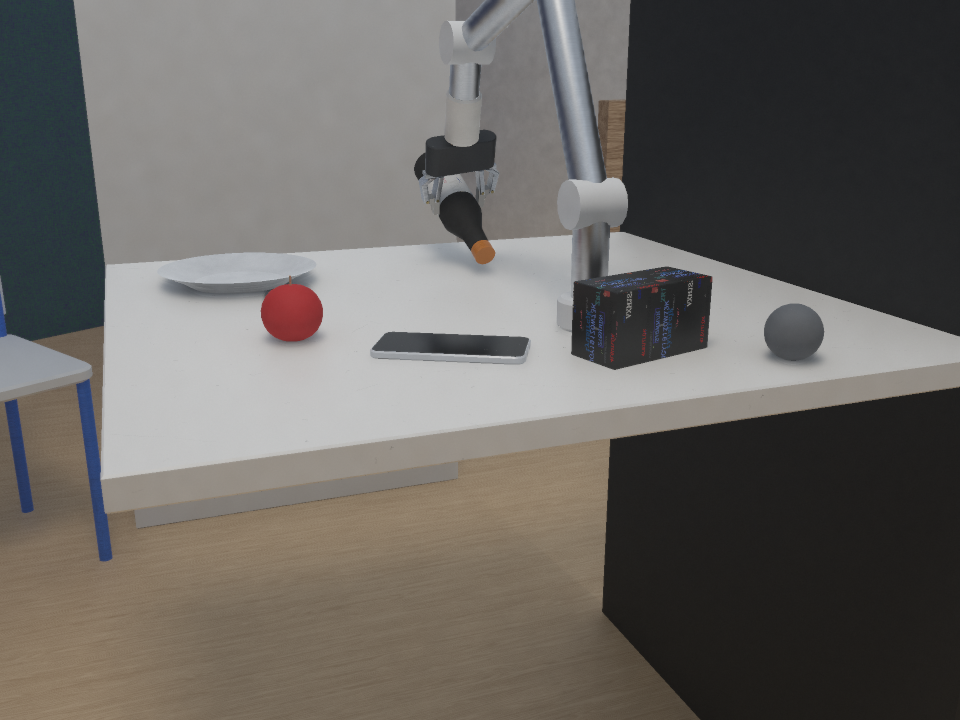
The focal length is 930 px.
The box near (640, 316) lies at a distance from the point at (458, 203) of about 51 cm.
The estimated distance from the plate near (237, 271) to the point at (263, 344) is 37 cm.
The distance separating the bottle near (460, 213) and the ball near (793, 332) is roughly 58 cm.
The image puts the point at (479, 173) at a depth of 133 cm.
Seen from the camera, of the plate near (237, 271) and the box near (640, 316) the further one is the plate.
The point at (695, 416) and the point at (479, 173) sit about 63 cm from each other.
